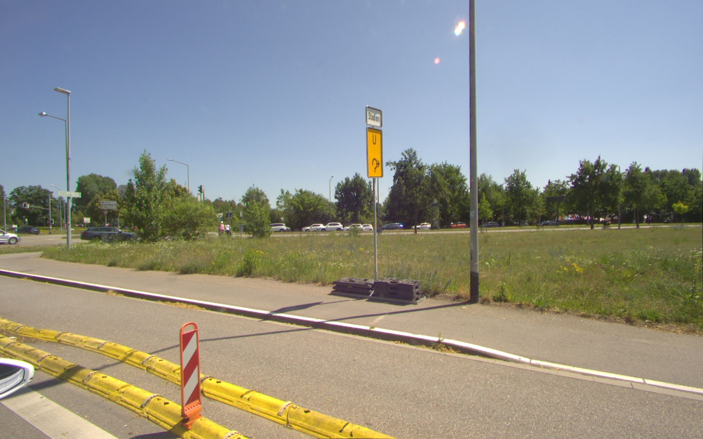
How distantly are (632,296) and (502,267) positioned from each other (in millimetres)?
3801

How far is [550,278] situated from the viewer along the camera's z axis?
790 centimetres

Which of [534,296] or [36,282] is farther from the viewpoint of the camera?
[36,282]

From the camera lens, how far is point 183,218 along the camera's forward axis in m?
25.4

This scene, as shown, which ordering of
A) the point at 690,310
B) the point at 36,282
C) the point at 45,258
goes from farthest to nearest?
the point at 45,258 → the point at 36,282 → the point at 690,310

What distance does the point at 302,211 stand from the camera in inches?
2704

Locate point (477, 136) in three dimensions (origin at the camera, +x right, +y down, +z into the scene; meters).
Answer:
(2.22, -1.54, 6.39)

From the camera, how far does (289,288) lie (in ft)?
26.5

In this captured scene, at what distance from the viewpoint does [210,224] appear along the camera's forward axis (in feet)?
89.0

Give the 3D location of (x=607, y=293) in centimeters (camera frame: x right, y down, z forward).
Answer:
(456, 116, 640)

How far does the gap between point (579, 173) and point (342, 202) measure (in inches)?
1583

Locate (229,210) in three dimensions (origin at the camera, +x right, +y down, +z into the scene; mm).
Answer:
(-17291, -2194, 50868)

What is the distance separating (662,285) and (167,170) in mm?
27232

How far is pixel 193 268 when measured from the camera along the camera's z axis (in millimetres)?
10712

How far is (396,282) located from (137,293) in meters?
5.88

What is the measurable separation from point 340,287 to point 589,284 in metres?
4.91

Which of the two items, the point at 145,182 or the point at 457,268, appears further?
the point at 145,182

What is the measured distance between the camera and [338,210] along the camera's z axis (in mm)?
71522

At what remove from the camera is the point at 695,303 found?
5.51 metres

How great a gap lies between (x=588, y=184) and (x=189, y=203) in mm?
54591

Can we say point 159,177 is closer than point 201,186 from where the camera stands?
Yes

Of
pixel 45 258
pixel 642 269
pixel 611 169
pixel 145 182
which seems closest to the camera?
pixel 642 269

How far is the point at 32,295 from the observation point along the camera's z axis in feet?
27.2
